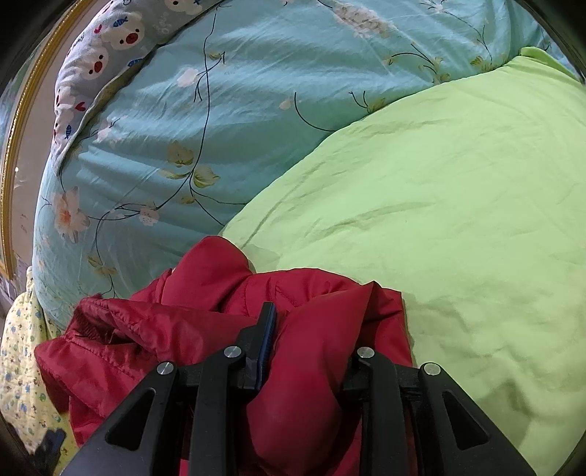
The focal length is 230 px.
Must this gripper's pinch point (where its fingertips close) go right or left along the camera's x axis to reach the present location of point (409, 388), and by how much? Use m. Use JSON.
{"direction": "right", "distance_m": 0.040}

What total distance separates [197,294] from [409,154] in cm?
23.3

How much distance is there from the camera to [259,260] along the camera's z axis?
228mm

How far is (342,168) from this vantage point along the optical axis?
0.692 ft

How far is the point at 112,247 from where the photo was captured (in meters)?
0.272

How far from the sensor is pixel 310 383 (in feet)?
0.223

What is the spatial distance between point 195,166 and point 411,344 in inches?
10.83

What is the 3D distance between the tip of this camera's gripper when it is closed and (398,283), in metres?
0.067

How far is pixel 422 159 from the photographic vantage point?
0.537 feet

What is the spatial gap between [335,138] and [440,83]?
0.612 feet

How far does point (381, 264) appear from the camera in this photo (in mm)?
149

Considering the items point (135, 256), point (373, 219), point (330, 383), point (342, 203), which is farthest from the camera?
point (135, 256)

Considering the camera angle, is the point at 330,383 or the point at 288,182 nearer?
the point at 330,383

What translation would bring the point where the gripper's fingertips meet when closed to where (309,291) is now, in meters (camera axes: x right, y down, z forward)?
(0.008, -0.008, 0.023)

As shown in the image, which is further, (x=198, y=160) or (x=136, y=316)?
(x=198, y=160)

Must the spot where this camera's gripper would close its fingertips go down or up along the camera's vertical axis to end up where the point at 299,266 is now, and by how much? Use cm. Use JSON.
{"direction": "up", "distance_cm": 2.2}

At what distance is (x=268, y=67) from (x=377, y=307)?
262 mm

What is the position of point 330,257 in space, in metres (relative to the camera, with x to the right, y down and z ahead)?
(0.027, 0.006, 0.179)

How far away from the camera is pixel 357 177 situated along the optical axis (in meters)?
0.197

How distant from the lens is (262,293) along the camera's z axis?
17.4 centimetres

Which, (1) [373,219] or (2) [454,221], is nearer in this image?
(2) [454,221]

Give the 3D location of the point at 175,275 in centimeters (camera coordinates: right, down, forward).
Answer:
(-12.3, 2.6, 20.4)

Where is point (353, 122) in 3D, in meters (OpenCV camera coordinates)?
(0.067, -0.148, 0.227)

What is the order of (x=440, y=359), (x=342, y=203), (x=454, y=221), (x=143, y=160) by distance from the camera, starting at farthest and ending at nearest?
(x=143, y=160) > (x=342, y=203) > (x=454, y=221) > (x=440, y=359)

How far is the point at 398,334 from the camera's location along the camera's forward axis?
110 mm

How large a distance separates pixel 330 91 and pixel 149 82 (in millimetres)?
233

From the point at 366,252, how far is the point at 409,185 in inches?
2.66
